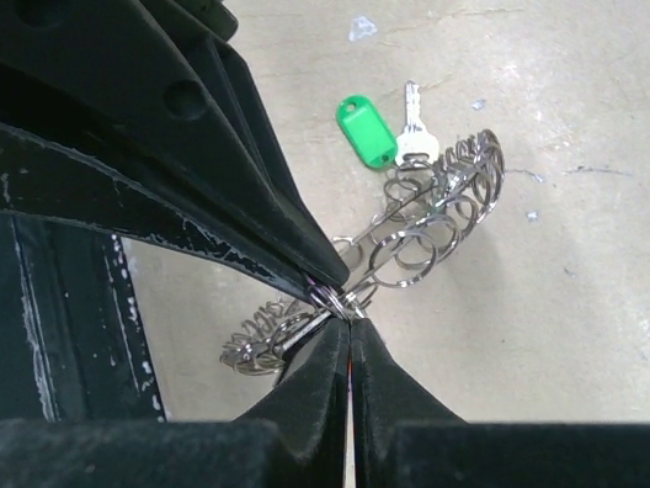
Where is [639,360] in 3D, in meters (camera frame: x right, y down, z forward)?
(0.161, 0.059, 0.260)

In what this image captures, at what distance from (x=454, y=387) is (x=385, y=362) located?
0.185 metres

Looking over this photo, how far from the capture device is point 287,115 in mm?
324

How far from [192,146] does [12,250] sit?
0.888 ft

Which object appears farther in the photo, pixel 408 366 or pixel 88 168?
pixel 408 366

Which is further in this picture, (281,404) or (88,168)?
(88,168)

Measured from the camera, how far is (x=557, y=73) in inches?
11.74

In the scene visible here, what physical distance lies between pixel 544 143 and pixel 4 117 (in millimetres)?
267

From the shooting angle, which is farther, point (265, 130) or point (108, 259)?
point (108, 259)

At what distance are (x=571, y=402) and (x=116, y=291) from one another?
260mm

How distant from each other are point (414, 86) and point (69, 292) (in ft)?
0.774

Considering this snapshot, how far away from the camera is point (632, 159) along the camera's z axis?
28.1 centimetres

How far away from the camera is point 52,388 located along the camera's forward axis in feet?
1.020

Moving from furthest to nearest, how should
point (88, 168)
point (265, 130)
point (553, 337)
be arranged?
point (553, 337)
point (265, 130)
point (88, 168)

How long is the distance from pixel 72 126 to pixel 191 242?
0.122 feet

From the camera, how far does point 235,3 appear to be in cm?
34.6

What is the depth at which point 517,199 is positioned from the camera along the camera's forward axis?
28.8 centimetres

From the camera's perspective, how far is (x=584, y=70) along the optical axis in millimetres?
296

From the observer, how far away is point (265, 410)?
82 mm

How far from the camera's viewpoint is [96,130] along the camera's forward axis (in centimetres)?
11.0

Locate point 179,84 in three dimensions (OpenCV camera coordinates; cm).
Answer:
(-2.8, -3.1, 10.8)

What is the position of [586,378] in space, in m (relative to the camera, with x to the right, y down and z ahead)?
(0.135, 0.069, 0.263)

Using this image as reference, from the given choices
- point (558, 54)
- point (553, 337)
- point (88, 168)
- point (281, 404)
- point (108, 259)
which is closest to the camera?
point (281, 404)
